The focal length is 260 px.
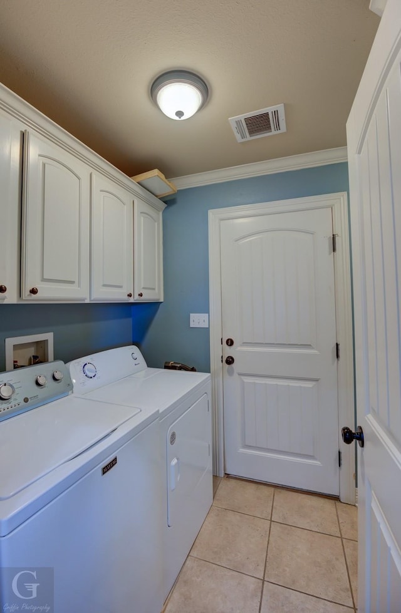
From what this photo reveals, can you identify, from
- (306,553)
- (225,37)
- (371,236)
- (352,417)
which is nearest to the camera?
(371,236)

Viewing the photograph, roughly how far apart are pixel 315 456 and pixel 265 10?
2421 millimetres

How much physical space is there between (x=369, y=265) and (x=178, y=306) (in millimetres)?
1597

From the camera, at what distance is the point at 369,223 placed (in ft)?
2.47

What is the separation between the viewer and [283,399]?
6.35 ft

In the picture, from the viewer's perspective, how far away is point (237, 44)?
1.06 meters

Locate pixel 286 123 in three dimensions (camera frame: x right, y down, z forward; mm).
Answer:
(511, -1086, 1536)

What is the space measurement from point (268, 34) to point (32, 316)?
174 centimetres

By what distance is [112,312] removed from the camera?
2121 mm

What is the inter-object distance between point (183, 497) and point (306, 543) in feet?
2.61

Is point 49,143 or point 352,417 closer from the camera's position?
point 49,143

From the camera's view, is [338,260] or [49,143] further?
[338,260]

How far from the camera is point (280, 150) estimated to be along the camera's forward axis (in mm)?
1801

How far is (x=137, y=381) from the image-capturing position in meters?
1.66

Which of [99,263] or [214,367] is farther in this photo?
[214,367]

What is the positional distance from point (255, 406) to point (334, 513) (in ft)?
2.62

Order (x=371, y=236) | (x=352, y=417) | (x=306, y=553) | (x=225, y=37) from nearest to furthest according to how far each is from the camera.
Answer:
(x=371, y=236)
(x=225, y=37)
(x=306, y=553)
(x=352, y=417)

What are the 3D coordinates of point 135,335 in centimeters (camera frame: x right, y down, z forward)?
(-60, 27, 236)

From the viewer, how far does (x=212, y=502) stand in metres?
1.80

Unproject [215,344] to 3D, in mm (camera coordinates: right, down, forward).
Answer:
(123, 302, 2078)

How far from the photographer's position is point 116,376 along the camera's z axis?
65.9 inches

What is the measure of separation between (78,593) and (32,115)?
1.72 metres

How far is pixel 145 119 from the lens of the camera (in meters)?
1.45
